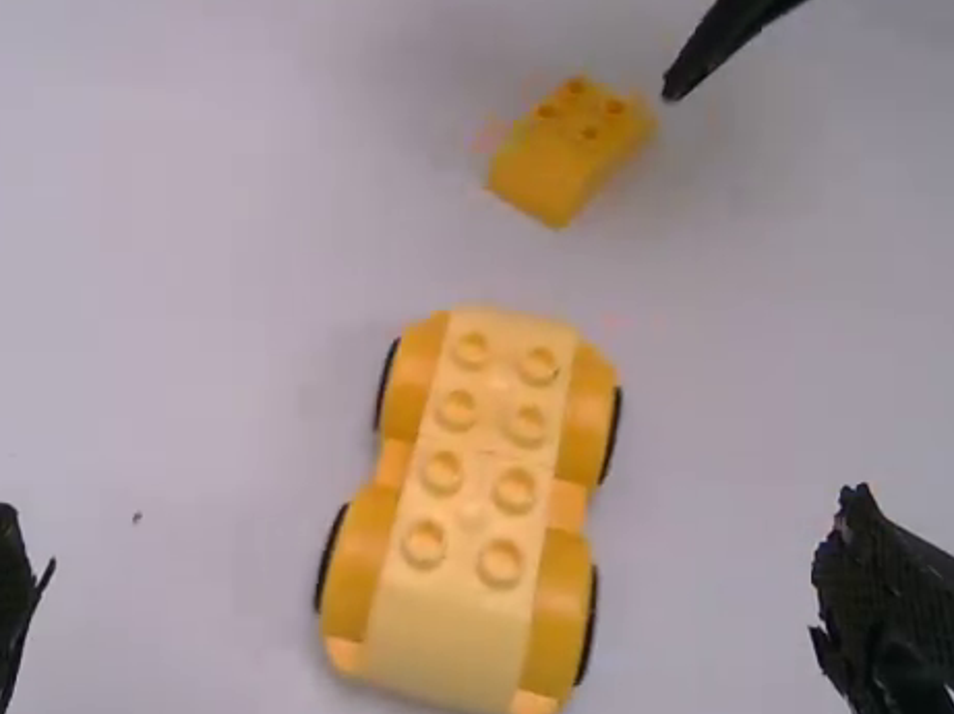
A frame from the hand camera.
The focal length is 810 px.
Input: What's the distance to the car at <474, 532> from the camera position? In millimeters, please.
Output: Roughly 169 mm from the viewpoint.
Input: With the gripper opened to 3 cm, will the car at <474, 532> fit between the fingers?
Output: No
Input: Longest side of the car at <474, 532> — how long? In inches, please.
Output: It's 4 in long.
